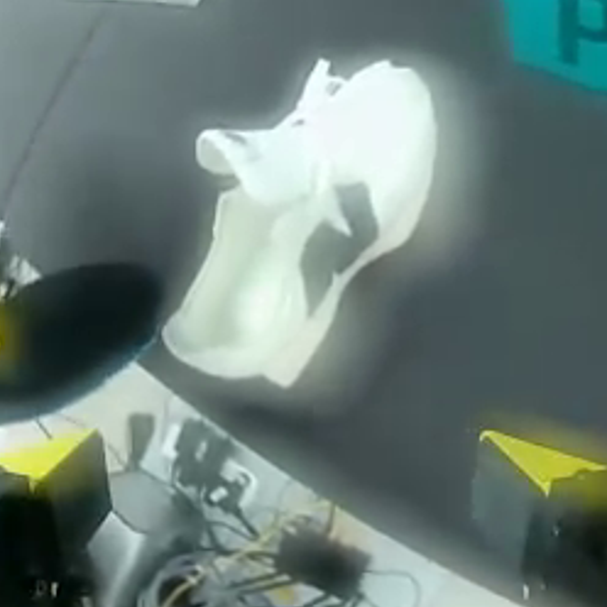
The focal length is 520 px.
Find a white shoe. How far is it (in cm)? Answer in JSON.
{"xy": [326, 197], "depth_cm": 36.1}
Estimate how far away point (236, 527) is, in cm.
109.1
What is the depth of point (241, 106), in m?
0.520
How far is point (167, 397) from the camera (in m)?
1.386
